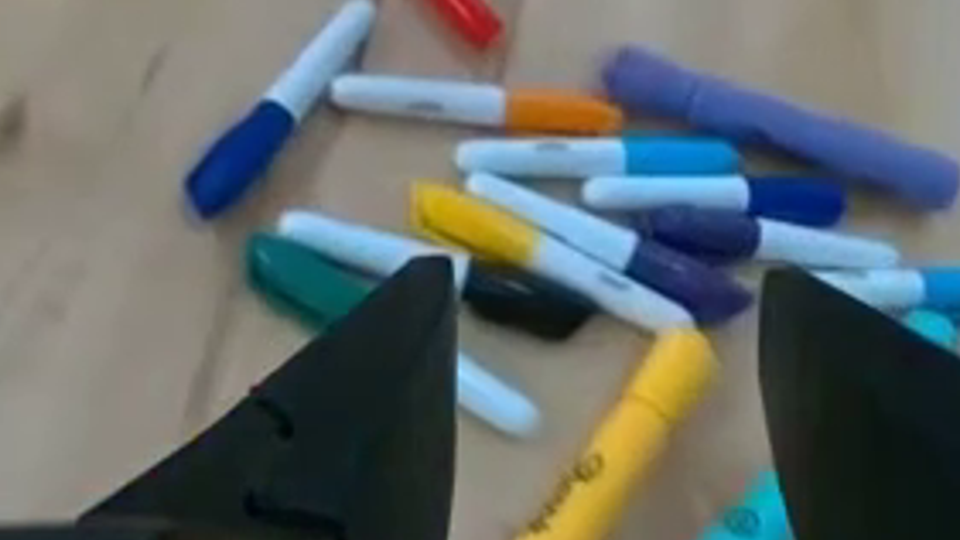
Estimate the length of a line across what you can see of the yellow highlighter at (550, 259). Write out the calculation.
Real size ≈ 8.4 cm
Endpoints: (411, 199), (693, 321)
Size in pixels = sqrt((693 - 411)^2 + (321 - 199)^2) = 307 px
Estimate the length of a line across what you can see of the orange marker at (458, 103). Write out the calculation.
Real size ≈ 8.8 cm
Endpoints: (332, 93), (625, 118)
Size in pixels = sqrt((625 - 332)^2 + (118 - 93)^2) = 294 px
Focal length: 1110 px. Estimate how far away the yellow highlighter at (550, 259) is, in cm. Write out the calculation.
Depth = focal length * real size / size in pixels = 1110 * 8.4 / 307 = 30.4 cm
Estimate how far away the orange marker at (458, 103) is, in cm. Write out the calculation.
Depth = focal length * real size / size in pixels = 1110 * 8.8 / 294 = 33.2 cm
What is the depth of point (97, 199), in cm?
28.4
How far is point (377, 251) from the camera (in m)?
0.289
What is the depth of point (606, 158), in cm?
32.5
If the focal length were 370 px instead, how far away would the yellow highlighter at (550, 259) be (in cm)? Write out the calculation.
Depth = focal length * real size / size in pixels = 370 * 8.4 / 307 = 10.1 cm
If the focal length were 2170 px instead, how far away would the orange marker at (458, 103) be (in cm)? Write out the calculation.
Depth = focal length * real size / size in pixels = 2170 * 8.8 / 294 = 65.0 cm
